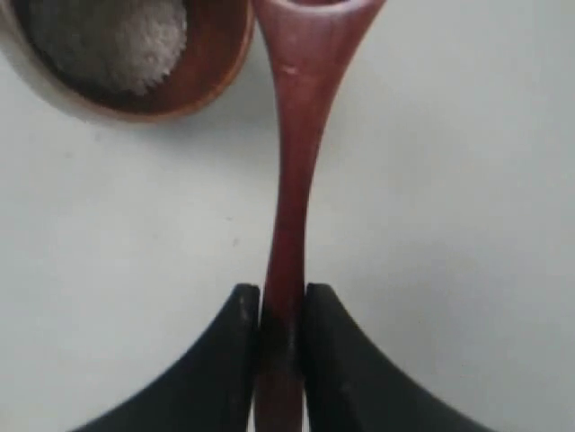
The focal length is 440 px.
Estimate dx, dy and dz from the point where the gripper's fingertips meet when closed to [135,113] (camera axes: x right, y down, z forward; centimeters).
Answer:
(-4.2, -5.5, 0.4)

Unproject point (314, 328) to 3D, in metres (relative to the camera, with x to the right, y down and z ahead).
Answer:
(0.006, 0.028, 0.096)

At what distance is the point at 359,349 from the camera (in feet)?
0.28

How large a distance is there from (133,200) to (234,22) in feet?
0.34

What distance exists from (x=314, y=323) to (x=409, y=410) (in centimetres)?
3.3

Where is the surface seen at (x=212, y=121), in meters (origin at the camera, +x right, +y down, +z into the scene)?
(-0.036, -0.037, 0.216)

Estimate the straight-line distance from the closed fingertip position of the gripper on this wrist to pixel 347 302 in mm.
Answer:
168

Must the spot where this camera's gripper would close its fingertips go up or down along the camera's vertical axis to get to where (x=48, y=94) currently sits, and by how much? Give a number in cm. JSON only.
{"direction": "up", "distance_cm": 6.2}

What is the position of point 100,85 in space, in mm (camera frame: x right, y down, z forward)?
(-69, -42, 167)

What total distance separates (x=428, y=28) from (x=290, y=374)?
0.23 m

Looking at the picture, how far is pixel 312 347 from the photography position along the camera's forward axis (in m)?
0.10

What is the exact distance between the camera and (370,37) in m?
0.25

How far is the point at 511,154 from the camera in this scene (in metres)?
0.33

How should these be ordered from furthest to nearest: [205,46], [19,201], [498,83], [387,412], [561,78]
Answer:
[561,78] > [498,83] > [19,201] > [205,46] > [387,412]

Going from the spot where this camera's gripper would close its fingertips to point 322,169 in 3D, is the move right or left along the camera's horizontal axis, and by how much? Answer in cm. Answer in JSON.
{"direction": "right", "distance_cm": 2.1}

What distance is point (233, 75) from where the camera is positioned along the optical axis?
5.34 inches

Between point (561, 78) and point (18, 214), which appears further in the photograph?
point (561, 78)

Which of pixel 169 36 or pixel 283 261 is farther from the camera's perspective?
pixel 169 36

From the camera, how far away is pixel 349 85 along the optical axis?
0.25 meters

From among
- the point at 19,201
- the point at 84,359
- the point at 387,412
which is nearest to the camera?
the point at 387,412

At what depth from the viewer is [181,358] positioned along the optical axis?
81mm

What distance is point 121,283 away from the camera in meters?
0.21

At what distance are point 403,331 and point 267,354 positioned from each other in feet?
0.75

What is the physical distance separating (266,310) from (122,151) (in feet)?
0.42

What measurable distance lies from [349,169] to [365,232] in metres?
0.04

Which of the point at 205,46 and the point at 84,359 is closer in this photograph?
the point at 205,46

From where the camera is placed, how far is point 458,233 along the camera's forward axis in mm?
316
